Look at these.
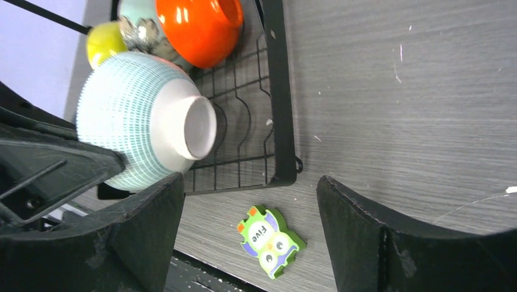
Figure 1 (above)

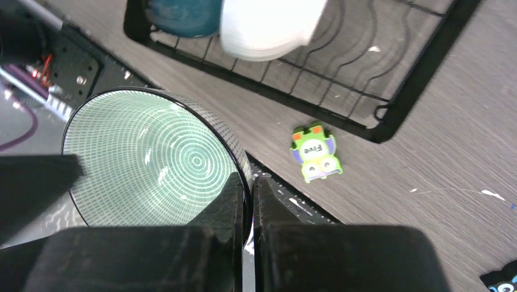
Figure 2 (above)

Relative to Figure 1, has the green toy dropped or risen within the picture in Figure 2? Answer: risen
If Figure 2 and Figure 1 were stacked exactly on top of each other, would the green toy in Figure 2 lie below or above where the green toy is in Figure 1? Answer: above
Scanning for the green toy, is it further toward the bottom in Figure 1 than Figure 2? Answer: yes
